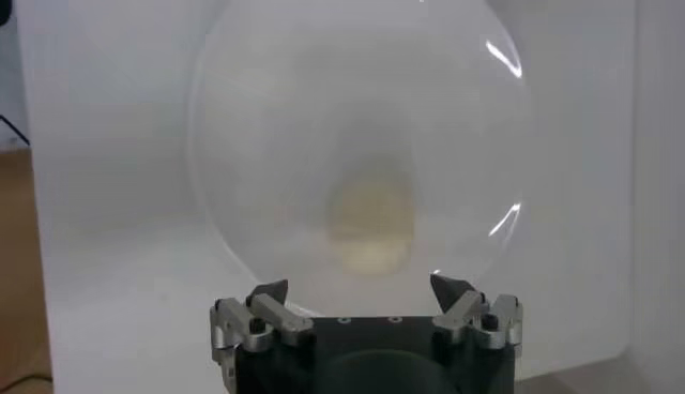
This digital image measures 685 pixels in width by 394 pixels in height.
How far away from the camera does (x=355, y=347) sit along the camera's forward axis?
0.15m

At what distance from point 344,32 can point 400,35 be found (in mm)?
53

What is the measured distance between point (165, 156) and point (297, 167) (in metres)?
0.10

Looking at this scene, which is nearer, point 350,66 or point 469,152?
point 350,66

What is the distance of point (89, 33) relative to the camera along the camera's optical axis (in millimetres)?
260

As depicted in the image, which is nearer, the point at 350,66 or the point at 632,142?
the point at 350,66

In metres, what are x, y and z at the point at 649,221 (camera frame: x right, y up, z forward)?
(0.357, -0.021, 0.410)

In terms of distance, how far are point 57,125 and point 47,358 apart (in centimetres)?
104.4

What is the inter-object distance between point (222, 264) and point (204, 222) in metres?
0.04

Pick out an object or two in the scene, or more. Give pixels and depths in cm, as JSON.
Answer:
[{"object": "white plate", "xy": [268, 129], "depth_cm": 29.3}]

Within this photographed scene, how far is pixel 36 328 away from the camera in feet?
3.13

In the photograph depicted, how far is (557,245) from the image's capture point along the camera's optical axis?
1.296ft

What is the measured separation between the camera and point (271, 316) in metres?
0.16

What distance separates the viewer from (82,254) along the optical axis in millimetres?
268

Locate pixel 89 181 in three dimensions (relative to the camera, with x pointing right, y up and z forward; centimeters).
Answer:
(-19.5, 1.7, 26.6)

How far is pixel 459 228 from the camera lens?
0.35m

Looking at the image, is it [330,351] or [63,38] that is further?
[63,38]

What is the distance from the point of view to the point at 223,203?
0.944 ft
